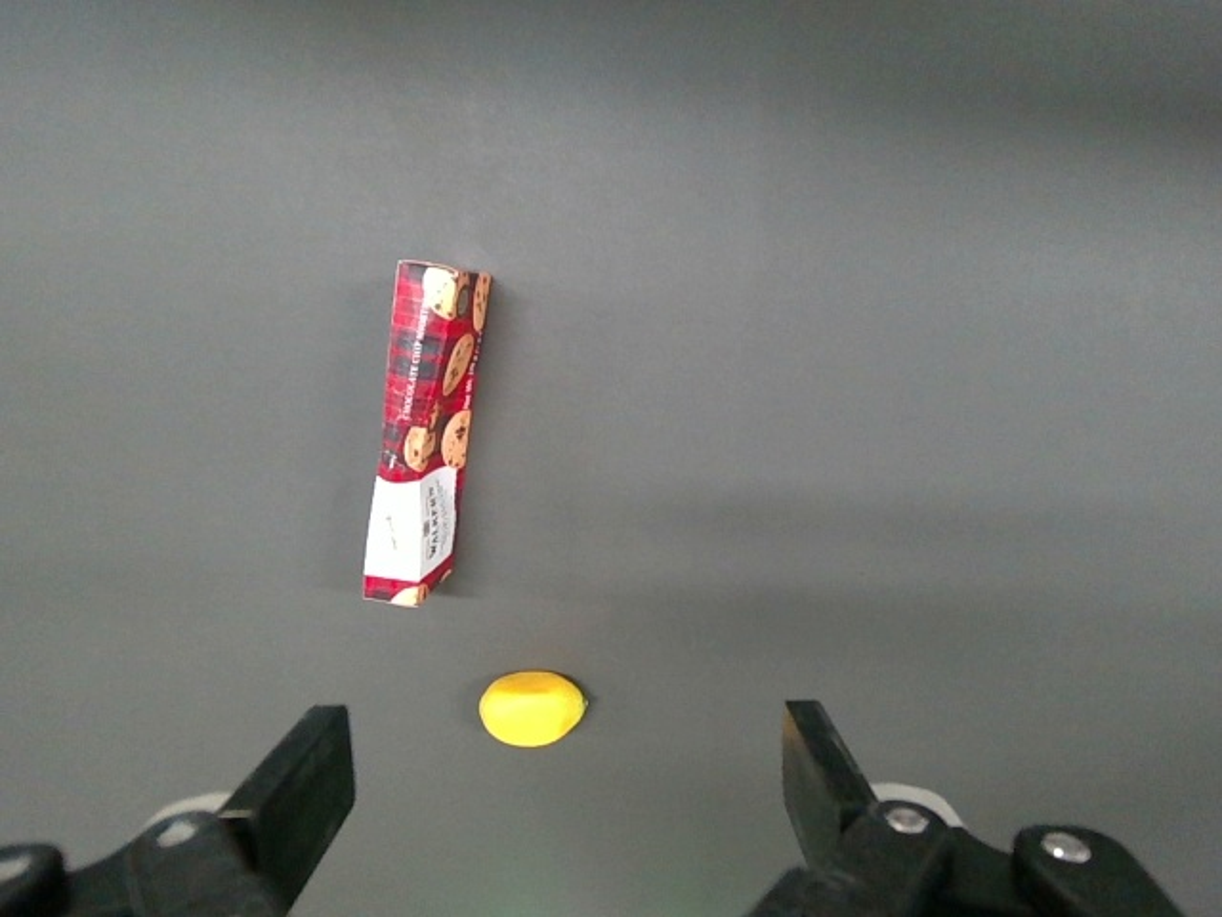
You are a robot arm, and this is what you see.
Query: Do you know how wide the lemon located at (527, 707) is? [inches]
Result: Looks like 2.2 inches.
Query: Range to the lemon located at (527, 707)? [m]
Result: It's about 0.565 metres away.
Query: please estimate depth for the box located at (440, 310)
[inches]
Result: I'd estimate 18.1 inches.
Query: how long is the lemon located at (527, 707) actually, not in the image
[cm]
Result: It measures roughly 8.1 centimetres.
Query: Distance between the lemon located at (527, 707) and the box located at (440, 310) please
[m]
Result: 0.303 metres
